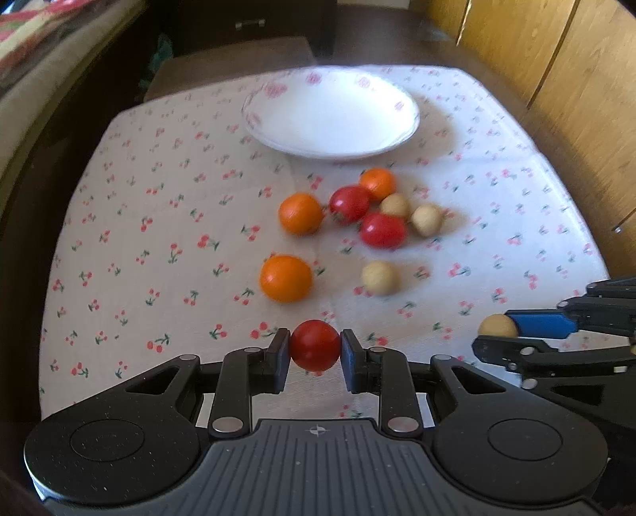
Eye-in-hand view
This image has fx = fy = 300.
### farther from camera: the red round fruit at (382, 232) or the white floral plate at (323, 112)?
the white floral plate

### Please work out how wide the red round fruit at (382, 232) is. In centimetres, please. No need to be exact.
3 cm

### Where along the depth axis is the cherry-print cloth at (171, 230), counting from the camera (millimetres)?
240 mm

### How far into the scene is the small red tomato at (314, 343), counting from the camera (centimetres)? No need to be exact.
14 cm

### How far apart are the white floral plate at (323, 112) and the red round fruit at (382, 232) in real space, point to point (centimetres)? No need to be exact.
18 cm

